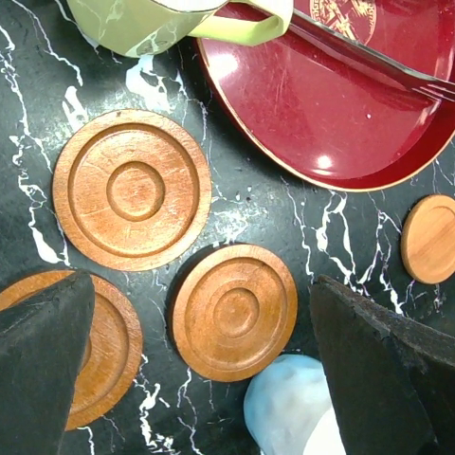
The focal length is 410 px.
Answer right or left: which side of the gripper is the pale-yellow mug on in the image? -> left
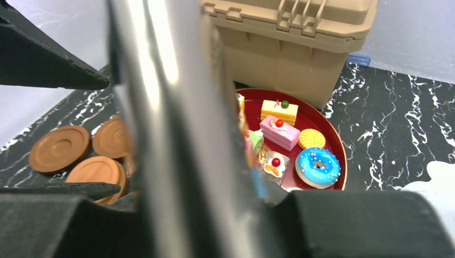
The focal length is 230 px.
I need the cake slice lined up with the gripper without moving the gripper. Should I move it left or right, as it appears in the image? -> left
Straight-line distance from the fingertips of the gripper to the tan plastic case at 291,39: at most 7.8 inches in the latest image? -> no
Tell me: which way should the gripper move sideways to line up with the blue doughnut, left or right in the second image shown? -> right
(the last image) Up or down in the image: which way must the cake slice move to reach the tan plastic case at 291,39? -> up
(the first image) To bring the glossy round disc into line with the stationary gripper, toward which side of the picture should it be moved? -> right
